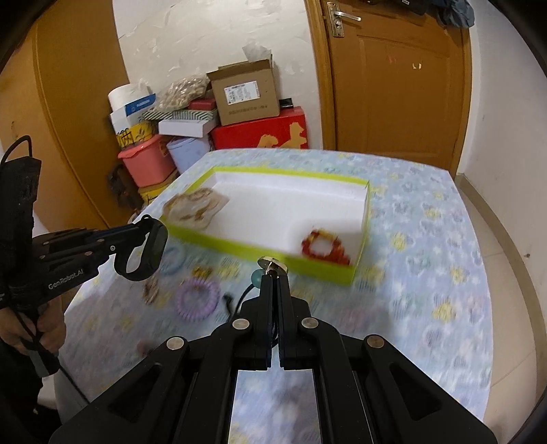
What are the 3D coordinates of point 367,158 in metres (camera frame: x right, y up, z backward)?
(0.190, 0.140, -0.373)

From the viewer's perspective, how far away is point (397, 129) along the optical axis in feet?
2.756

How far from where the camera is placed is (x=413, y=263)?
20.1cm

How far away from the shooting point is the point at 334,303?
19.0 cm

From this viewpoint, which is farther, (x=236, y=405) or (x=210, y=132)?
(x=210, y=132)

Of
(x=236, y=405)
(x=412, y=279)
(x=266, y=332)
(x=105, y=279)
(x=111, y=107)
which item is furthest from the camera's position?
(x=111, y=107)

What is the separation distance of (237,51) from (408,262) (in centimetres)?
100.0

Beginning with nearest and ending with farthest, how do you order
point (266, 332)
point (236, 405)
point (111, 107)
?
point (266, 332) < point (236, 405) < point (111, 107)

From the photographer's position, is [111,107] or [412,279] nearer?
[412,279]

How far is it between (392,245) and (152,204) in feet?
1.435

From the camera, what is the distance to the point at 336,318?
179 millimetres

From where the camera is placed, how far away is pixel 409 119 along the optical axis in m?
0.784

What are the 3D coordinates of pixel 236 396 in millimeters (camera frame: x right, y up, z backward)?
(-32, -146, -138)

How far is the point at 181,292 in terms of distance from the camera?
0.741ft

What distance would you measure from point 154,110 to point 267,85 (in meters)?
0.471

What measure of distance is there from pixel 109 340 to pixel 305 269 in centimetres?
26.6

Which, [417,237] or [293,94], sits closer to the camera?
[417,237]

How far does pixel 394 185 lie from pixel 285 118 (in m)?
0.604

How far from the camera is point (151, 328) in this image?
194mm

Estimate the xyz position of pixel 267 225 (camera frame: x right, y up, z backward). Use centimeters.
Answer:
(-0.7, 0.5, -28.2)

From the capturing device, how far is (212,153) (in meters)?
0.519

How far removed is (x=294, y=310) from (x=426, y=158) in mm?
1290

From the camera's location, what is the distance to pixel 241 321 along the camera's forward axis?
76 millimetres
